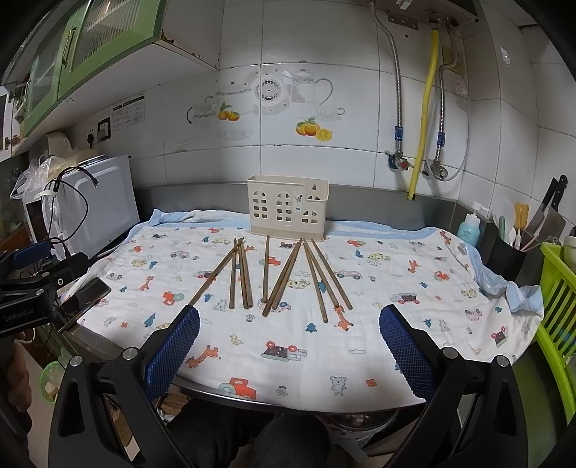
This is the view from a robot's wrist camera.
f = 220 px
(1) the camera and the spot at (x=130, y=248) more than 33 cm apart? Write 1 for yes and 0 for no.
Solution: 1
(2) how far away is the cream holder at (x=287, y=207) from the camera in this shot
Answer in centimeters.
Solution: About 51.6 cm
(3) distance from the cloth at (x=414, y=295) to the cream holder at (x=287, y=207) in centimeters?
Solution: About 33.9 cm
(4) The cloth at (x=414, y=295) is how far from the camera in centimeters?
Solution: About 36.0 cm
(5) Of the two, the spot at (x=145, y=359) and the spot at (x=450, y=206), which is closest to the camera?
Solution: The spot at (x=145, y=359)
